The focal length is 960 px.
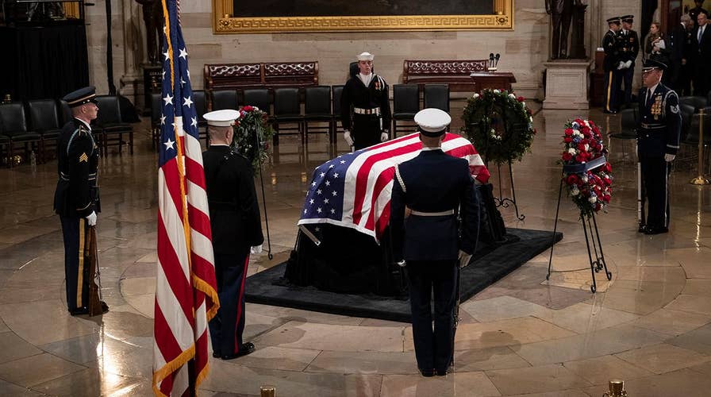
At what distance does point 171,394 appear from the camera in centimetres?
534

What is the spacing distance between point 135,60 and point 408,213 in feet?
53.7

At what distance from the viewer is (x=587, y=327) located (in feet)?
23.6

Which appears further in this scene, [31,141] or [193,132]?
[31,141]

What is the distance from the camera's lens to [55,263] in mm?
9391

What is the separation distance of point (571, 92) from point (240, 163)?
49.2 ft

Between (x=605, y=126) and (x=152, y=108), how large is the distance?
810cm

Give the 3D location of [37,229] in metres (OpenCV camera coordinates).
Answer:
(-3.59, 0.35, 10.85)

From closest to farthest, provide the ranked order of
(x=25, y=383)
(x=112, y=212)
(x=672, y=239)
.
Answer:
(x=25, y=383)
(x=672, y=239)
(x=112, y=212)

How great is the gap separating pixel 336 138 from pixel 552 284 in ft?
29.9

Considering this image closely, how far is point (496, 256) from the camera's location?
29.5 ft

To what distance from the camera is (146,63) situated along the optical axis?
21.0 metres

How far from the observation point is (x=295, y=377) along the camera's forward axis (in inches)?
248

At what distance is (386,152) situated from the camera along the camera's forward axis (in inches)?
326

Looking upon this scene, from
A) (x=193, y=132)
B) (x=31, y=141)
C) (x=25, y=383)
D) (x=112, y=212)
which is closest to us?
(x=193, y=132)

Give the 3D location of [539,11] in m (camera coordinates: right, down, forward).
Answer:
(4.18, -4.23, 21.75)

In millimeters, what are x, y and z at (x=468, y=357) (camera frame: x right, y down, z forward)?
(780, 1097, 6621)

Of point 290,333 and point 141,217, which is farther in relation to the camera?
point 141,217

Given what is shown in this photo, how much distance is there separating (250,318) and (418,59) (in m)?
15.3

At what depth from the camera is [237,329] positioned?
6.73m

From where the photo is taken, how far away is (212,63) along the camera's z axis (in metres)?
21.9

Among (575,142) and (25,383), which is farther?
(575,142)

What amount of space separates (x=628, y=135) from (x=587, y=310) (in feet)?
20.9
